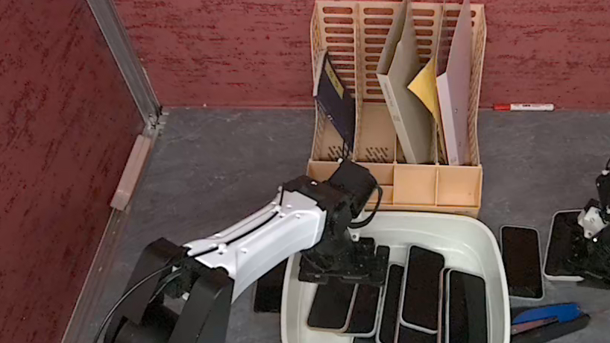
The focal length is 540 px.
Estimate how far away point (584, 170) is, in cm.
114.5
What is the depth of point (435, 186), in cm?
101.5
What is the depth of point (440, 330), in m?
0.88
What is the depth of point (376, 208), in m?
0.80
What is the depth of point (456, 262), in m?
0.99
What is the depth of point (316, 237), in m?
0.65
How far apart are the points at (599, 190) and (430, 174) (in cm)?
30.7
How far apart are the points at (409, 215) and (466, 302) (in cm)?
19.0
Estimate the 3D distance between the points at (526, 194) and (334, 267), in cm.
48.1
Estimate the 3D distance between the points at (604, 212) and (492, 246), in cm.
19.2
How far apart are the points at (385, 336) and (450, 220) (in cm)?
23.4
